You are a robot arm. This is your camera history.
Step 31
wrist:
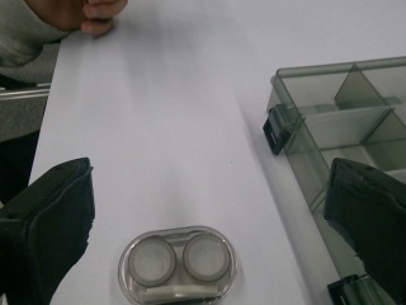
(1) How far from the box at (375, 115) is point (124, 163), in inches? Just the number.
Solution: 7.1
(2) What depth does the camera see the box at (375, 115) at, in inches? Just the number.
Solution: 7.7
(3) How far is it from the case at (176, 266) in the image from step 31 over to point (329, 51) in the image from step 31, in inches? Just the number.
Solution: 10.7
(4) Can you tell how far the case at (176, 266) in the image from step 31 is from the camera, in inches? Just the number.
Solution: 5.8
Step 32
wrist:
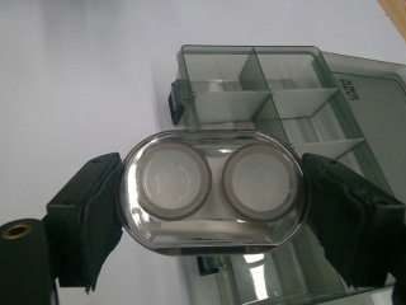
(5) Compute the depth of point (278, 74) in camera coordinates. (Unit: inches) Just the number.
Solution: 10.5
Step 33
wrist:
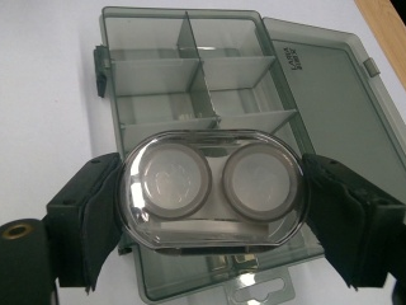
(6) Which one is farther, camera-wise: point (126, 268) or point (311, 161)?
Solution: point (126, 268)
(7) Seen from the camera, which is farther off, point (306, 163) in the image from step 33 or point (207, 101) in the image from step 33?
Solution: point (207, 101) in the image from step 33
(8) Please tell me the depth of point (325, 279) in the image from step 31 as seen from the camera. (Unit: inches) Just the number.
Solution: 6.5
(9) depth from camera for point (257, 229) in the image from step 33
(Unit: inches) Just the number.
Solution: 3.0
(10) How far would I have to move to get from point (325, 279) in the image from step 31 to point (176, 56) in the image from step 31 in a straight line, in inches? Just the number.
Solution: 9.2
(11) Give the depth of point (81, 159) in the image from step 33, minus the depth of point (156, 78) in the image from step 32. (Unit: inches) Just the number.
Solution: -2.5
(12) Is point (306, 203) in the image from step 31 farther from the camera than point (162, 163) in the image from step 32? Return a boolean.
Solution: true
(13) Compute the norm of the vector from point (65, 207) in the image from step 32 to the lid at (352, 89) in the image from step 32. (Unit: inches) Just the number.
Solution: 11.5
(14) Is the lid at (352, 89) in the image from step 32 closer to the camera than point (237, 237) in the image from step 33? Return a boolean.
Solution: false
